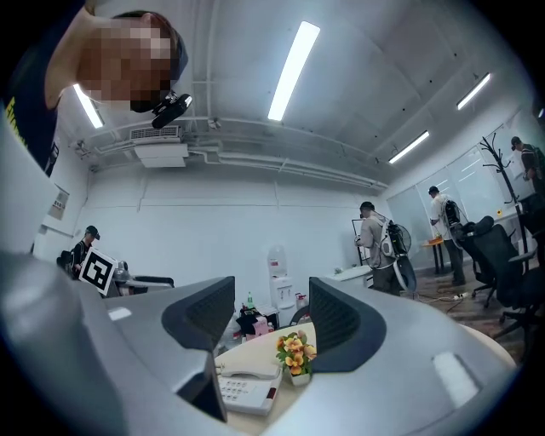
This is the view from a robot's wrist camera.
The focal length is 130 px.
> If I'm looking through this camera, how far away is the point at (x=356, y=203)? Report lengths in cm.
~324.6 centimetres
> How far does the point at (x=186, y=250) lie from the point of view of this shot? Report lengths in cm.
~175.7 centimetres
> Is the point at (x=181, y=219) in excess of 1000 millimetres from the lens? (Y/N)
Y
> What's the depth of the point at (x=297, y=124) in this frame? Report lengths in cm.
~243.4 centimetres
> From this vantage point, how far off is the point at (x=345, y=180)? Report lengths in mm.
~2830 millimetres
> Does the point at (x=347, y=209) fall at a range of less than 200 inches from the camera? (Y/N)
Y
